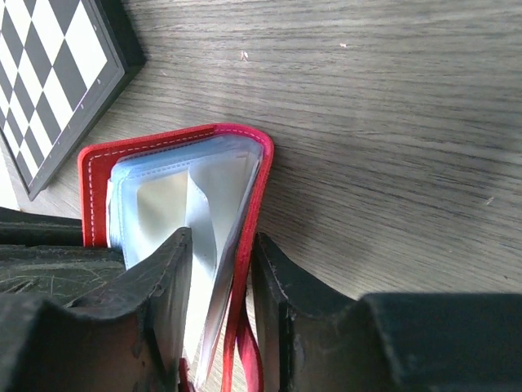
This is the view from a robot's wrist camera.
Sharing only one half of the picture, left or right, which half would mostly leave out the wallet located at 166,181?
Right
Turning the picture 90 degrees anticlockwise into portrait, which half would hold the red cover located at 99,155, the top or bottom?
Bottom
